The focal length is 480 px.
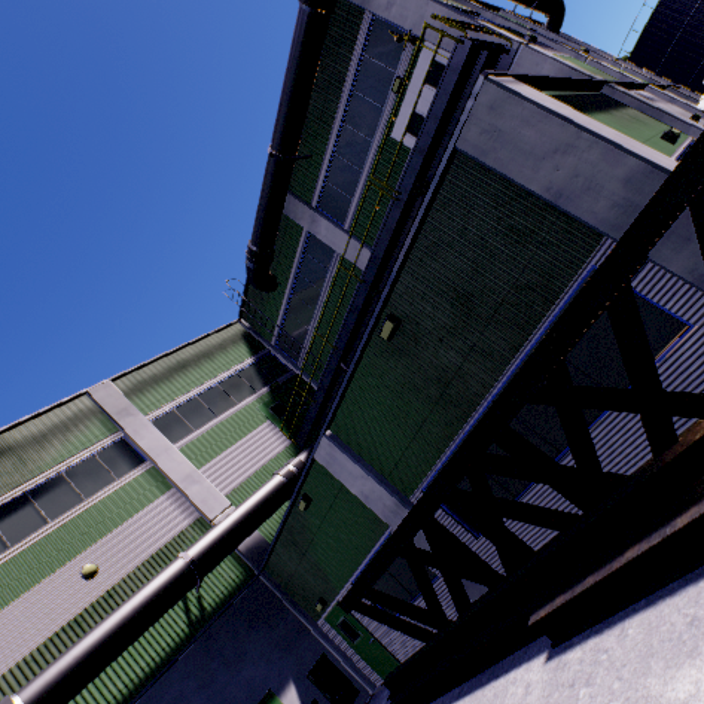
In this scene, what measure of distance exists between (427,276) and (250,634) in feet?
43.5

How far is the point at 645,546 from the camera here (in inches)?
196

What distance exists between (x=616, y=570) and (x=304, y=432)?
15784mm

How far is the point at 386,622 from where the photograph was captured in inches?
469

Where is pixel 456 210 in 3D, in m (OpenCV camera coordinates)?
(1.64, -2.23, 7.32)

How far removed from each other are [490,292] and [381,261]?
23.5 feet

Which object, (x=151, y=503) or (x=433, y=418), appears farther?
(x=151, y=503)

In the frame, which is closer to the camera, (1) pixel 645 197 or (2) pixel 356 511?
(1) pixel 645 197

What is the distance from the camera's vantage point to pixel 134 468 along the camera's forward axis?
18148mm

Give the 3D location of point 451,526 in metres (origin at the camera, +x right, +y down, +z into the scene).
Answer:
(2.15, 3.70, 10.31)

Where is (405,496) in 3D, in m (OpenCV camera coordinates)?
(1.22, 3.21, 10.80)

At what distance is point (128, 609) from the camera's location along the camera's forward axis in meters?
13.7

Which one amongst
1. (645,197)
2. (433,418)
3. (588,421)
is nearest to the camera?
(645,197)

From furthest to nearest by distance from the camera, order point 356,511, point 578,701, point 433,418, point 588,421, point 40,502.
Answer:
point 40,502 > point 356,511 > point 433,418 > point 588,421 > point 578,701

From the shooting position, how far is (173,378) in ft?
70.1

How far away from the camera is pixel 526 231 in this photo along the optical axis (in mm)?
6819

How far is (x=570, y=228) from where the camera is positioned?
254 inches

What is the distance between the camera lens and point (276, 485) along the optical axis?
1763 cm

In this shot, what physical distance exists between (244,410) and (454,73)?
1560 centimetres

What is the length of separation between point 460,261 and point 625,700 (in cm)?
571

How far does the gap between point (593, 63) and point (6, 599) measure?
26947mm

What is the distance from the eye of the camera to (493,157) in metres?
6.46

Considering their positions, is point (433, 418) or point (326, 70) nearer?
point (433, 418)
